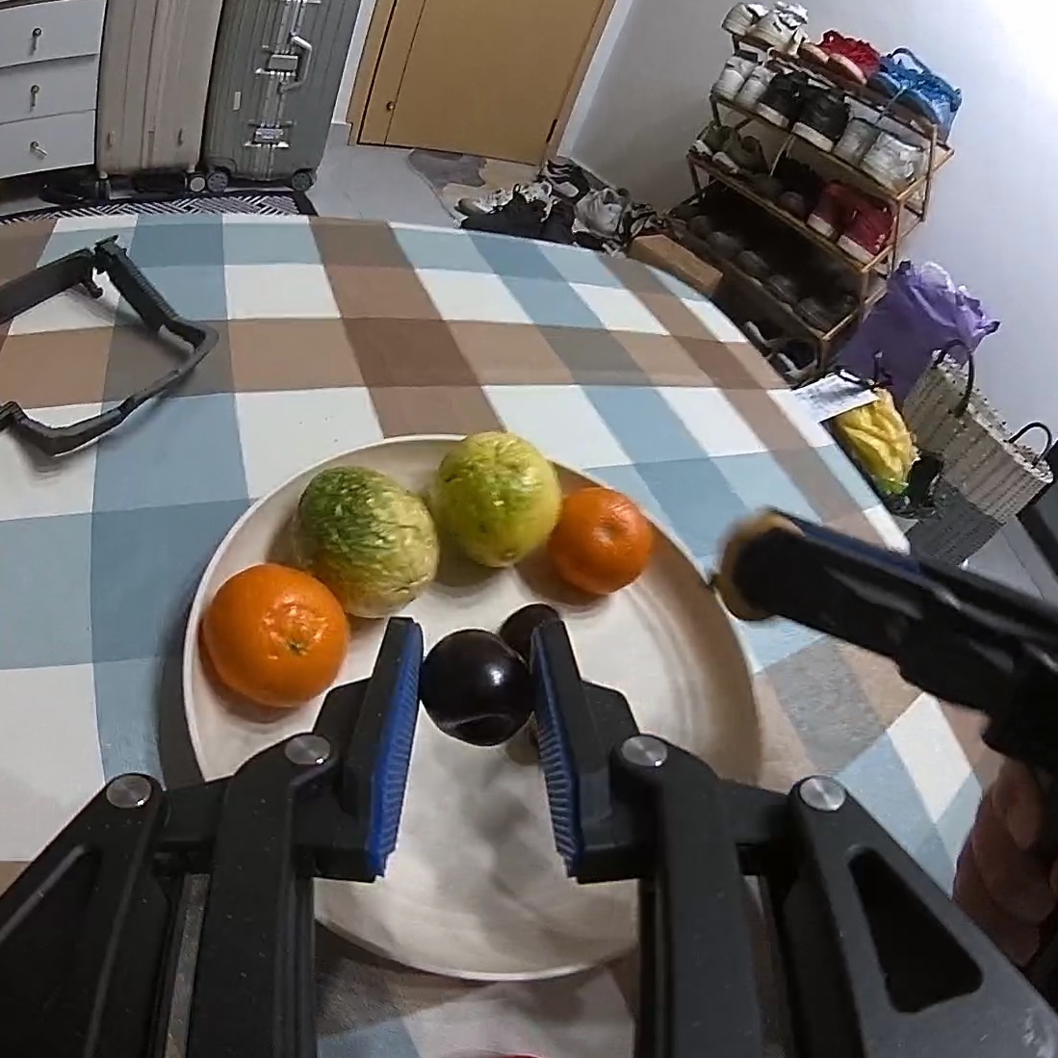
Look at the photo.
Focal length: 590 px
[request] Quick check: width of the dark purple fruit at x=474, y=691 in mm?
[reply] about 25mm
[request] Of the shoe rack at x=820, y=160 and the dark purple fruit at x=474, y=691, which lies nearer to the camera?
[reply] the dark purple fruit
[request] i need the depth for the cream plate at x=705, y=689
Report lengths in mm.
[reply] about 210mm
